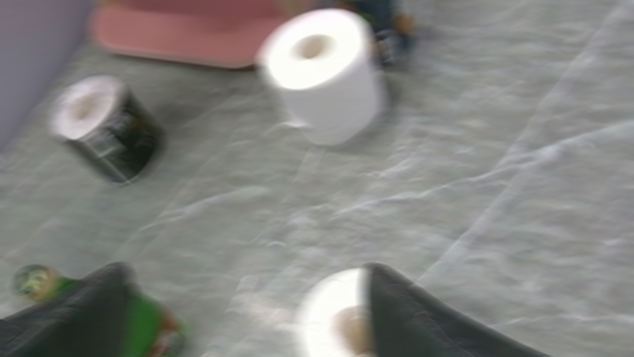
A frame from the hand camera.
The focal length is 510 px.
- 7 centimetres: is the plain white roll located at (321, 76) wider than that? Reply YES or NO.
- YES
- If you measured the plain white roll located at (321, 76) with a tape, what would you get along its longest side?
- 14.5 centimetres
